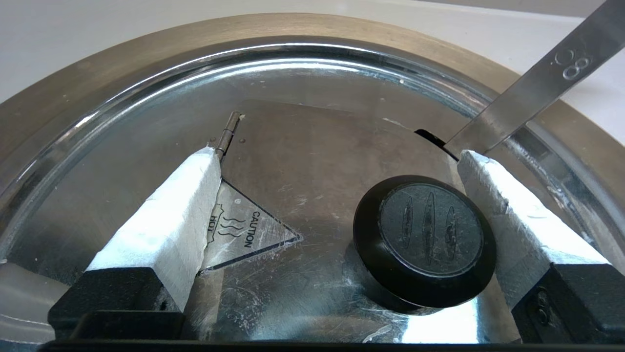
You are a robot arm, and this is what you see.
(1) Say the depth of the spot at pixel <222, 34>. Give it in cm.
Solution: 17.2 cm.
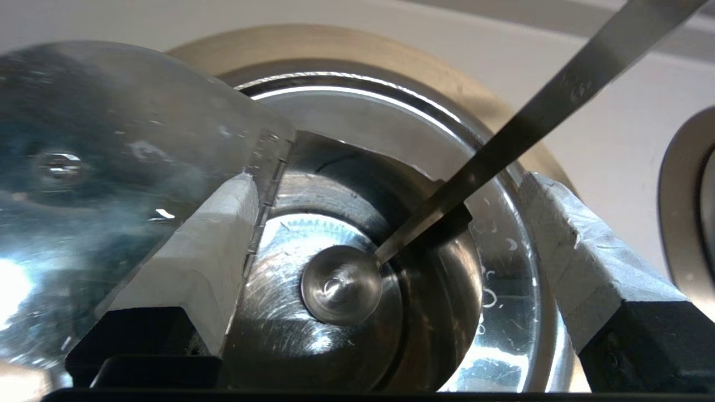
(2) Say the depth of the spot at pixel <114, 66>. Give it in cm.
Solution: 16.0 cm.
